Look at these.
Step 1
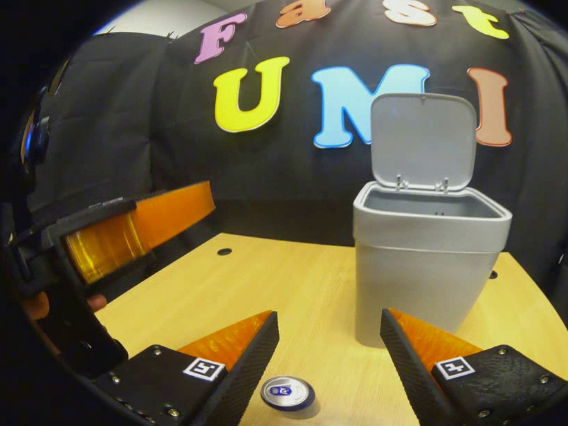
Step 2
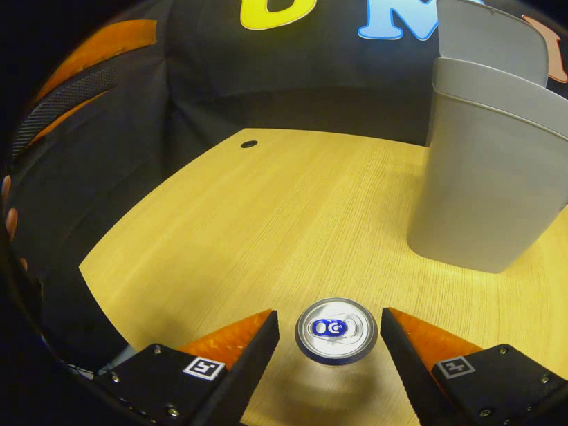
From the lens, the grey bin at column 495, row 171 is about 13 cm away.
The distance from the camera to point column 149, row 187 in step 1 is 78 cm.
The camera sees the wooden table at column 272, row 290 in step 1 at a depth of 47 cm.
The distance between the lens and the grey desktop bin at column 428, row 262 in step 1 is 20 cm.
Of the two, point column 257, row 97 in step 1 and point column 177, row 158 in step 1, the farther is point column 177, row 158 in step 1.
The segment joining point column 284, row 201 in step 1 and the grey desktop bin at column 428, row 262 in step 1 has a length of 56 cm.
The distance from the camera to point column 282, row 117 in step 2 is 62 cm.
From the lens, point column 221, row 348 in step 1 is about 9 cm away.
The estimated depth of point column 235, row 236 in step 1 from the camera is 82 cm.
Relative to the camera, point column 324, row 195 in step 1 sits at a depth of 65 cm.
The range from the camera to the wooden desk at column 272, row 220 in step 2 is 35 cm.
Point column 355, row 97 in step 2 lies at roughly 47 cm from the camera.
